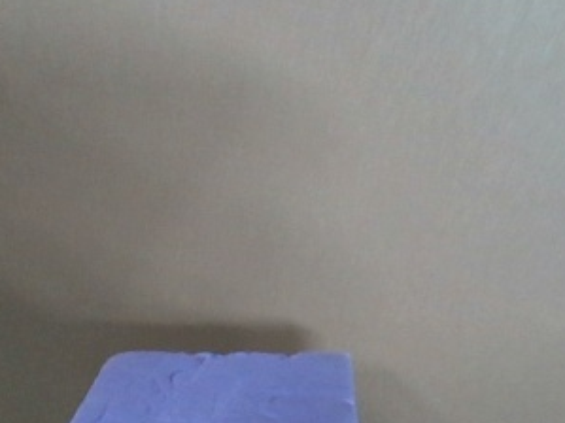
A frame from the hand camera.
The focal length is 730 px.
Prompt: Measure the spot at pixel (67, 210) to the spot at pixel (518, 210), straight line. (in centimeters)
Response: 11 centimeters.

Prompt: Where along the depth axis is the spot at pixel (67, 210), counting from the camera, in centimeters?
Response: 19 centimeters.

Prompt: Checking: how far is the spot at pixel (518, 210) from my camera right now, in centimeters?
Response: 18 centimeters.

